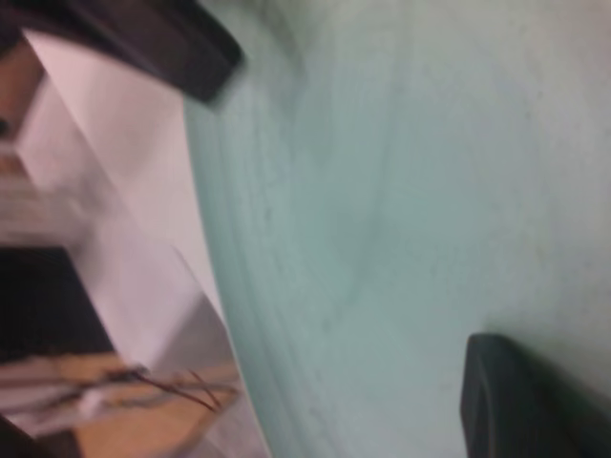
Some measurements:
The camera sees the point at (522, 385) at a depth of 4 in.
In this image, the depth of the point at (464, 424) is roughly 5 in.
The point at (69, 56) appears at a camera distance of 22 in.
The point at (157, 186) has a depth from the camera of 18 in.
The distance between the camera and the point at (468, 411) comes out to 5 in.
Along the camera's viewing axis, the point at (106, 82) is 20 in out.
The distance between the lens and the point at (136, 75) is 19 in.
